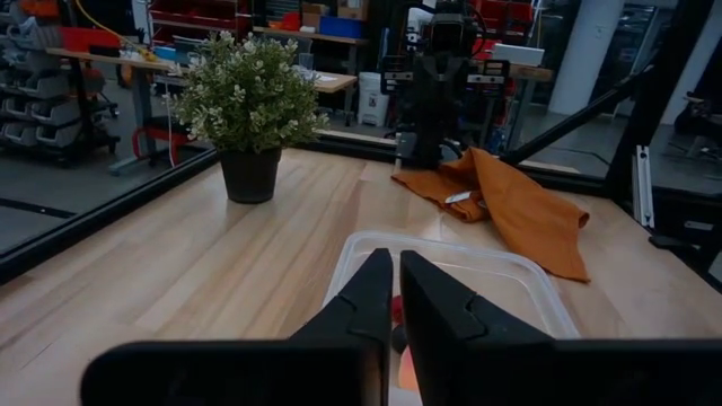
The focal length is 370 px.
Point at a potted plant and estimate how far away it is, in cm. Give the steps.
Position in the image: (244, 106)
Endpoints: (207, 139), (304, 76)
Span in the image = sqrt((304 - 207)^2 + (139 - 76)^2) = 116 px
Actual span ≈ 13.8 cm
Distance from the camera = focal length * actual span / span in the image = 370 * 13.8 / 116 = 44.0 cm
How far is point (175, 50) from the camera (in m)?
2.31
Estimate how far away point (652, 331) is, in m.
0.36
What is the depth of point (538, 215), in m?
0.53
